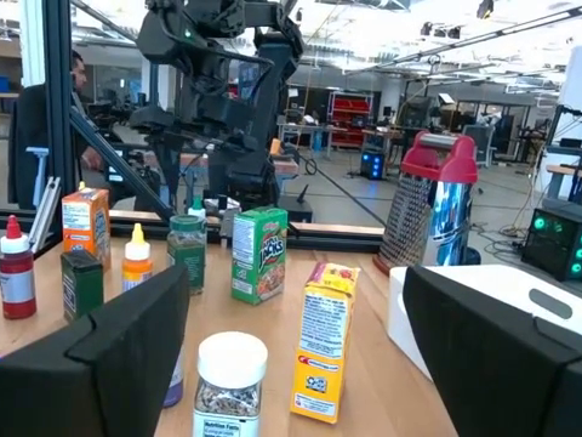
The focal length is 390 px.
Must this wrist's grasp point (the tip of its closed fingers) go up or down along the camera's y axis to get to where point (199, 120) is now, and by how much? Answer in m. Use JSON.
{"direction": "up", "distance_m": 0.146}

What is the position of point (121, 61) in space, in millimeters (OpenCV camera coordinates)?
(-1827, -1695, 4118)

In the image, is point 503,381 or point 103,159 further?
point 103,159

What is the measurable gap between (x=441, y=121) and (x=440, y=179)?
4.741 m

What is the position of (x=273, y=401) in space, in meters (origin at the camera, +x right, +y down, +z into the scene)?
(-0.017, 0.167, 0.361)

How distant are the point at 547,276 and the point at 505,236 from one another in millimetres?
771

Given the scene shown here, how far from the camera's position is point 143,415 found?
0.250 ft

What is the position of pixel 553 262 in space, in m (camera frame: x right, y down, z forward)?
(2.071, 0.350, 3.260)

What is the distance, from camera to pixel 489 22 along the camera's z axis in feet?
15.873

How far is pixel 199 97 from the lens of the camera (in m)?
0.511

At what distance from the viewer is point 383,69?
16.264ft

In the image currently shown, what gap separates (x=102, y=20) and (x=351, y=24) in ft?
9.290

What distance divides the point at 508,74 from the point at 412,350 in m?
5.527

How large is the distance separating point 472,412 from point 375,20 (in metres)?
5.363

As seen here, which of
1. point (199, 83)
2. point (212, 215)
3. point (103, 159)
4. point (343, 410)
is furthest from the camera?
point (212, 215)

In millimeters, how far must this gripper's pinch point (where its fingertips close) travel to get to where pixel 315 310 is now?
221

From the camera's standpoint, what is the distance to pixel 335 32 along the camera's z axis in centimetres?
481.8

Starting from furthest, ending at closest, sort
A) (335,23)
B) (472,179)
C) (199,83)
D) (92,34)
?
(335,23) > (92,34) > (472,179) > (199,83)

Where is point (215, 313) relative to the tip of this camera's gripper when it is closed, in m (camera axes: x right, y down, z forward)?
(-0.101, 0.104, 0.392)

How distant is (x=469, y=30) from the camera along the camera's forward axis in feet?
15.973

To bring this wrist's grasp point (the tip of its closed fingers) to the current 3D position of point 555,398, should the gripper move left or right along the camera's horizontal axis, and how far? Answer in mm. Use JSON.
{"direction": "right", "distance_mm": 37}

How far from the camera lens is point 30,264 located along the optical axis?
1.421ft

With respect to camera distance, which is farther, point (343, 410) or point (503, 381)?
point (343, 410)

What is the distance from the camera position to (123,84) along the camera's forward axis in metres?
4.150

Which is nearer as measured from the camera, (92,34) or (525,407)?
(525,407)

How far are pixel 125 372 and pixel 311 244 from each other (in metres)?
0.722

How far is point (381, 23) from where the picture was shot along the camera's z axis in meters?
4.785
